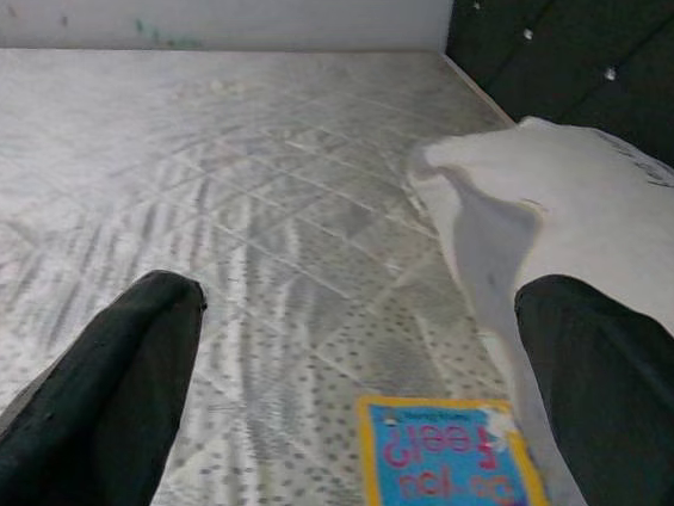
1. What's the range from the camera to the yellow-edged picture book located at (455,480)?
44.0 centimetres.
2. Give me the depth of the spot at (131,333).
7.1 centimetres.
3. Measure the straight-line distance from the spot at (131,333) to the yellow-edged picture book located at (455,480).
43.9 centimetres.
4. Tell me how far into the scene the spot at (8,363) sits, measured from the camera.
50.1 centimetres.
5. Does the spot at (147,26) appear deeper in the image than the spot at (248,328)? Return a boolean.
True
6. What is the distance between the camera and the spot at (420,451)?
45.8 centimetres.
